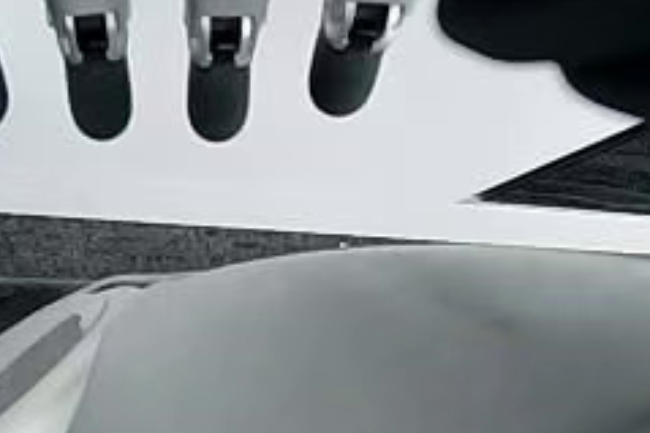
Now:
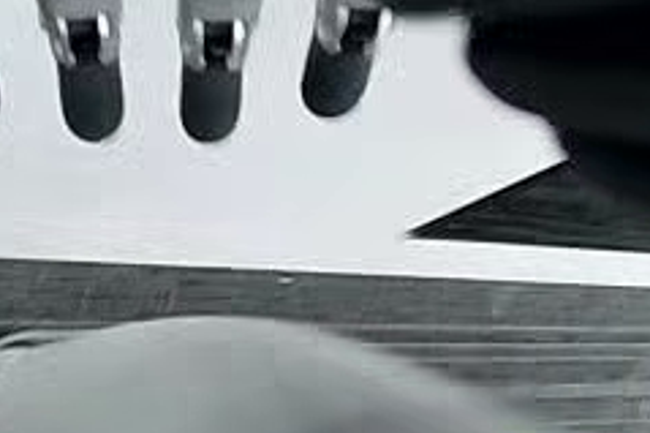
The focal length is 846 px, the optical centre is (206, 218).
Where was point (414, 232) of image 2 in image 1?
[478, 196]
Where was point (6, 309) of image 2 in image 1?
[61, 268]
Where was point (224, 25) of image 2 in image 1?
on the gripper
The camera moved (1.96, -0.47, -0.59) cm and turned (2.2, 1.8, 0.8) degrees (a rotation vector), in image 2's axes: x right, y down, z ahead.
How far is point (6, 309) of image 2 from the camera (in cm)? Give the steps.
In image 1: (61, 268)
Lens distortion: small
Corrected for the turn = (61, 268) rotated by (-2.2, -1.8, -0.8) degrees = (34, 303)
Parallax in x = 34 - 6 = 28 px
Pixels from centre = 34 - 206 = -172 px
Depth = (focal length * move right - pixels from centre * move ahead) / parallax = (846 * 1.96 - (-172) * (-0.59)) / 28 = (1658.16 - 101.48) / 28 = 1556.68 / 28 = 55.6 cm
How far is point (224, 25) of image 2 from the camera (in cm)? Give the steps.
In image 1: it moves with the camera, so can't triangulate
Depth ~ 14.9 cm
